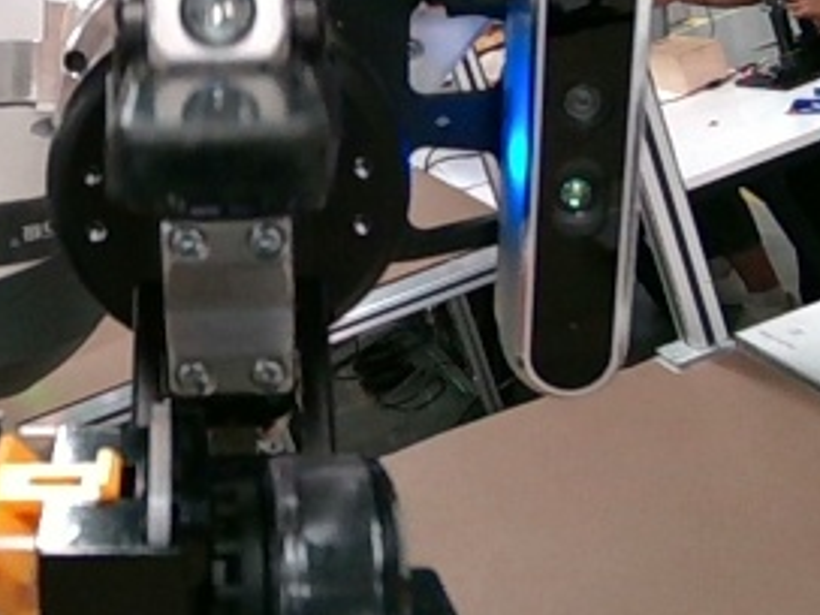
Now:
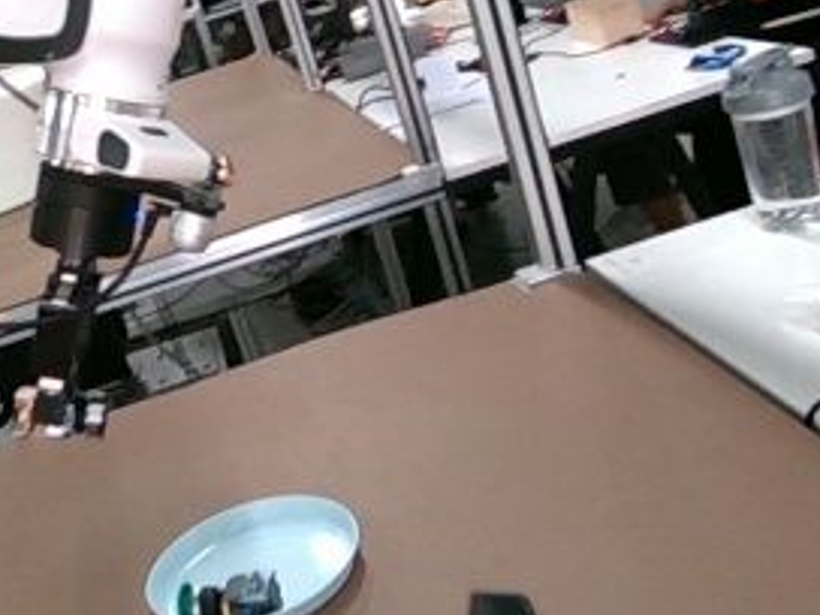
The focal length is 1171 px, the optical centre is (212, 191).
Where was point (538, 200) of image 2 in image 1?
[682, 267]
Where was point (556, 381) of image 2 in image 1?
[746, 483]
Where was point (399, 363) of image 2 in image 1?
[546, 462]
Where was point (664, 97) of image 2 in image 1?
[771, 145]
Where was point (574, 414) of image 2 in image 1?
[781, 525]
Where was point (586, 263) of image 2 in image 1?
[738, 337]
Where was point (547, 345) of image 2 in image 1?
[720, 437]
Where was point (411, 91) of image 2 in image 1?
hidden
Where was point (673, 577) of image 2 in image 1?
out of view
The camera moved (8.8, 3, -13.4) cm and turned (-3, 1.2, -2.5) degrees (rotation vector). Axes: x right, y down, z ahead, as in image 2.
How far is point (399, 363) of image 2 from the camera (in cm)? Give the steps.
Same point in image 1: (546, 462)
Lens distortion: small
Corrected for the turn = (546, 462) rotated by (3, -1.2, 2.5) degrees = (506, 410)
Parallax in x = 506 - 399 = 107 px
Pixels from centre = 506 - 212 = 294 px
Depth = (focal length · move right - pixels from centre · move ahead) / parallax = (1171 · 8.8 - 294 · (-13.4)) / 107 = (10304.8 - (-3939.6)) / 107 = 14244.4 / 107 = 133.1 cm
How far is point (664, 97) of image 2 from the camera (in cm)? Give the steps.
Same point in image 1: (771, 145)
Lens distortion: small
Corrected for the turn = (771, 145) rotated by (3, -1.2, 2.5) degrees = (746, 108)
Parallax in x = 746 - 664 = 82 px
Pixels from centre = 746 - 212 = 534 px
Depth = (focal length · move right - pixels from centre · move ahead) / parallax = (1171 · 8.8 - 534 · (-13.4)) / 82 = (10304.8 - (-7155.6)) / 82 = 17460.4 / 82 = 212.9 cm
